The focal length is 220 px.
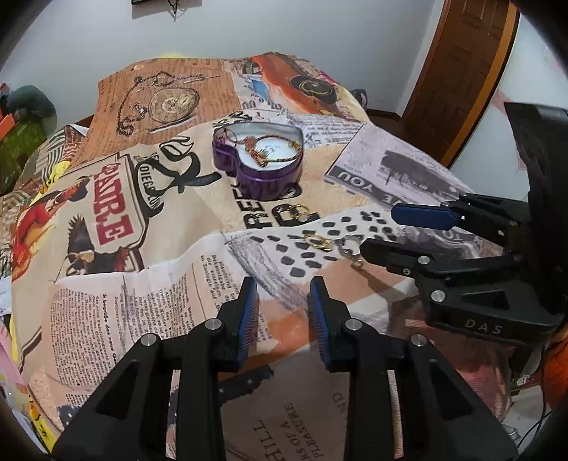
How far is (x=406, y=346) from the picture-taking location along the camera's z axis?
0.063m

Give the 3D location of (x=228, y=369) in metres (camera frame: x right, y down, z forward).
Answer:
(-0.021, 0.052, 0.066)

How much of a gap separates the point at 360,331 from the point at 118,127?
21.97 inches

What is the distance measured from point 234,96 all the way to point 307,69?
0.357 m

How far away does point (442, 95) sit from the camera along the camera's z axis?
121.2cm

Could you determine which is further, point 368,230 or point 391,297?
point 368,230

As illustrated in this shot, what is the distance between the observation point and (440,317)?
7.4 centimetres

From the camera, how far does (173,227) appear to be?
0.551 feet

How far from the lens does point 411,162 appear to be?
0.280 meters

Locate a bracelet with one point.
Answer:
[266, 149]

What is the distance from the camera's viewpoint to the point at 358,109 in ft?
1.958

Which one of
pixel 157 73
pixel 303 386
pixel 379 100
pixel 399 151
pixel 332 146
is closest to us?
pixel 303 386

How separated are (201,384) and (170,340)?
0.031 meters

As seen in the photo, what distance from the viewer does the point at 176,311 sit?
12.8 centimetres

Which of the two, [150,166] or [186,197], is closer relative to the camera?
[186,197]

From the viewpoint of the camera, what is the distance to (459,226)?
128mm

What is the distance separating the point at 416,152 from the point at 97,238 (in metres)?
0.447

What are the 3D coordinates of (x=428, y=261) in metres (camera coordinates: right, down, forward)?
(0.077, 0.018, 0.098)
